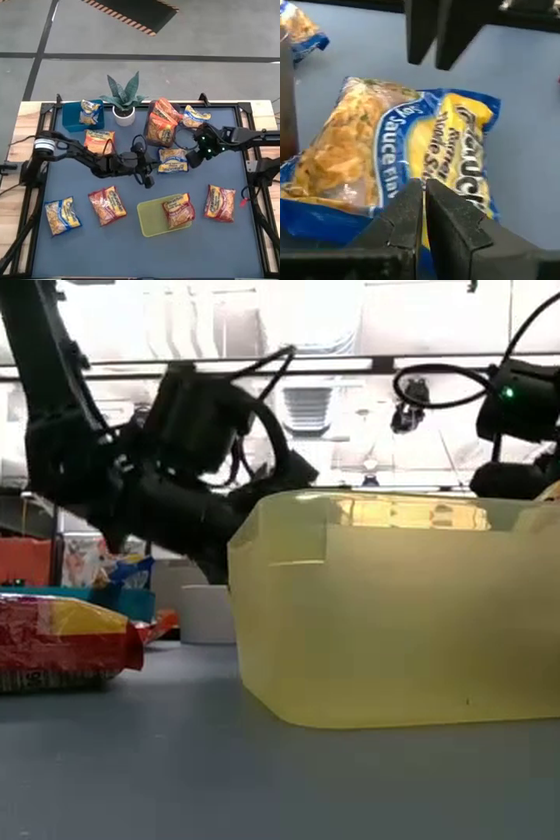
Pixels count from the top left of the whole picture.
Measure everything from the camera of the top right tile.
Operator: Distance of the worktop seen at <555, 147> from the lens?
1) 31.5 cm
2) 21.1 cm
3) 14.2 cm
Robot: 2) 21.1 cm
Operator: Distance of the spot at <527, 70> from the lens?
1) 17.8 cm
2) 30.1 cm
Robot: 2) 30.1 cm
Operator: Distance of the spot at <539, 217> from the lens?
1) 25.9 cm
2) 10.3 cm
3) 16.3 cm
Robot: 3) 16.3 cm
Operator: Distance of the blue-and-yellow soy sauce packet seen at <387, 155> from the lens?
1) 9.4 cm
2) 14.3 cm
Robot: 2) 14.3 cm
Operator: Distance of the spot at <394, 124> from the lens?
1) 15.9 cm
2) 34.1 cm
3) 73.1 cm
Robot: 1) 15.9 cm
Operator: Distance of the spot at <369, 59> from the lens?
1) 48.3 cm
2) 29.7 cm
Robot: 2) 29.7 cm
